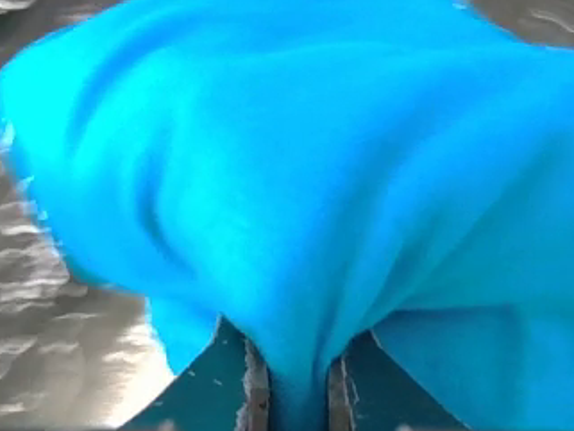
- please estimate depth for the point at <446, 249>
- Approx. 123 millimeters
- Can you tell how far the point at <151, 369> is from the camera?
- Approx. 488 millimeters
- Compare the depth of the point at <313, 170> and the point at <43, 317>; which is closer to the camera?
- The point at <313, 170>
- At what distance from the camera does the point at <362, 353> appear?
- Approx. 105 millimeters
- Is the distance from the camera to the point at <20, 392> greater than the distance to the point at <288, 170>?
- Yes
- how far is it the point at <313, 170> to the point at <20, 392>
- Approx. 456 millimeters
